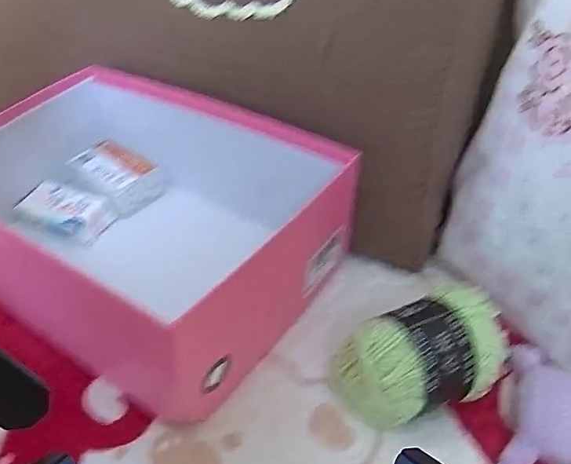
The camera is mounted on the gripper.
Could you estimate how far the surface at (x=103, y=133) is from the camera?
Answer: Close to 57.0cm.
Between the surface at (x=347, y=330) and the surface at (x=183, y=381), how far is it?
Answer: About 16.1cm apart.
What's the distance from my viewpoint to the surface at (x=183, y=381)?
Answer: I'd estimate 32.1cm.
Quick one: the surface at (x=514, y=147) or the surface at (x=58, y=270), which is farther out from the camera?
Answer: The surface at (x=514, y=147) is the more distant one.
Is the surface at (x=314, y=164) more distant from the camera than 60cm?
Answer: No.
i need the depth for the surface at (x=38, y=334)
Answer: 41.1cm, roughly.
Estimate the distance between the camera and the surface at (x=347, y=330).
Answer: Its depth is about 44.1cm.
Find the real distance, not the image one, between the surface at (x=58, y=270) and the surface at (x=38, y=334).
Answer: Roughly 10.9cm in a straight line.
